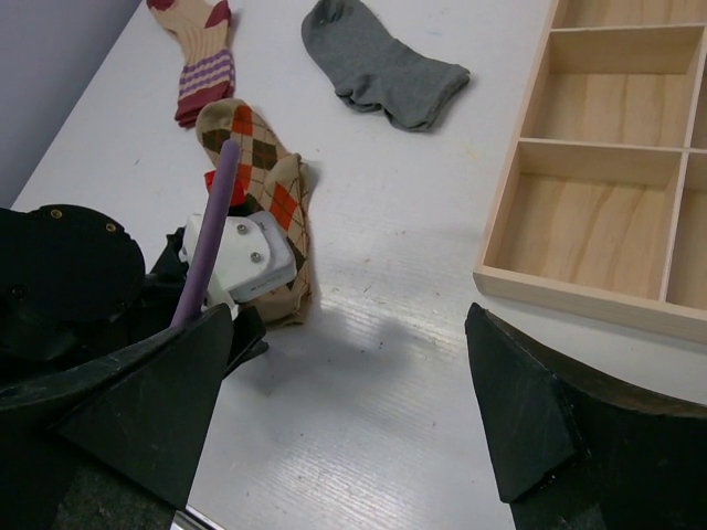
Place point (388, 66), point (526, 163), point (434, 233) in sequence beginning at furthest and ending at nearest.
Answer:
1. point (388, 66)
2. point (434, 233)
3. point (526, 163)

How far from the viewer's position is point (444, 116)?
422 millimetres

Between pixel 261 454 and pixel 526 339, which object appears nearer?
pixel 526 339

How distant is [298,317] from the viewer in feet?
1.289

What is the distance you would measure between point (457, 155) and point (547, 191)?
8.9 centimetres

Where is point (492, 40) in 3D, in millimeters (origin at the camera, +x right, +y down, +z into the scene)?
(132, -226, 436)

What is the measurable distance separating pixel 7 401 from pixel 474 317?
0.118 m

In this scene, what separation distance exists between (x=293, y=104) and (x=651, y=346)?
427 mm

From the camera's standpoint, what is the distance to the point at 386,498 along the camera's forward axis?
31.4 cm

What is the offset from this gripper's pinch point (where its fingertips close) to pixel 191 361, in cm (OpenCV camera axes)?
(-4.1, 0.8, -3.3)

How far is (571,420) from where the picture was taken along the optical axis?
0.074 metres

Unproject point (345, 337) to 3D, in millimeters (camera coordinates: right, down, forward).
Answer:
(-15, 64, 373)

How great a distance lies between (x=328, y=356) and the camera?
372 mm

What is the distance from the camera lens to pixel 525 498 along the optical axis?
95 mm

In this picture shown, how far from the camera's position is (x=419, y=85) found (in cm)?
44.0

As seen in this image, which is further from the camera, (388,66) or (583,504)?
(388,66)

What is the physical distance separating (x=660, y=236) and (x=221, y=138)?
0.443m

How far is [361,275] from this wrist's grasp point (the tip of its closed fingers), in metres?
0.241

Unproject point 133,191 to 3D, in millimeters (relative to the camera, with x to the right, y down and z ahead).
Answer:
(-296, -92, 555)

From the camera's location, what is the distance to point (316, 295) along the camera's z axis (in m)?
0.399

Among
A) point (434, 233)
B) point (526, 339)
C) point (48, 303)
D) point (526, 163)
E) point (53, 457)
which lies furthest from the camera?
point (434, 233)

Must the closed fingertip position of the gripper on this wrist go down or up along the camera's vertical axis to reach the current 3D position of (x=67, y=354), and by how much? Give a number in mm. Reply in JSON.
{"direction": "down", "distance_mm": 24}

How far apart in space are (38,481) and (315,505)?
1.010 ft

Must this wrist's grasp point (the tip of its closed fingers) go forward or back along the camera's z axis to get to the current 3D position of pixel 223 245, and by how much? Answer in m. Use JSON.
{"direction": "forward", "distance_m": 0.093}

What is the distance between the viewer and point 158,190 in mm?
538

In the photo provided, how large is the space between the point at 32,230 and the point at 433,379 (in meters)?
0.268

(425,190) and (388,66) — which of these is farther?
(388,66)
